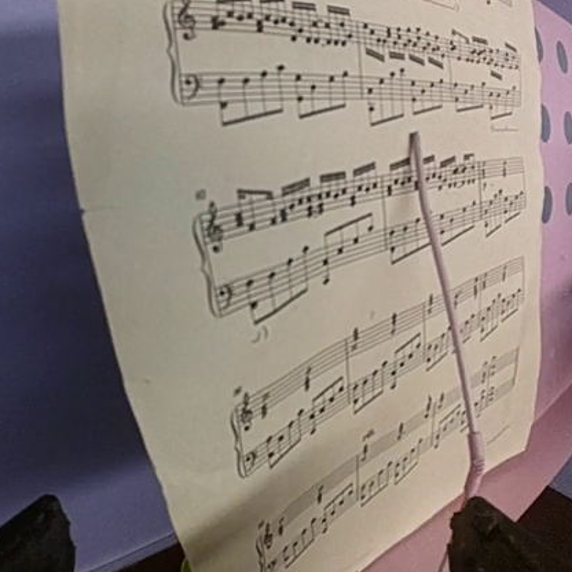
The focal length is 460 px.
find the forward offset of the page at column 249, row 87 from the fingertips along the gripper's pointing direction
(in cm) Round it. 5 centimeters.
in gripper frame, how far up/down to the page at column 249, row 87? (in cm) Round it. 9 centimeters up.
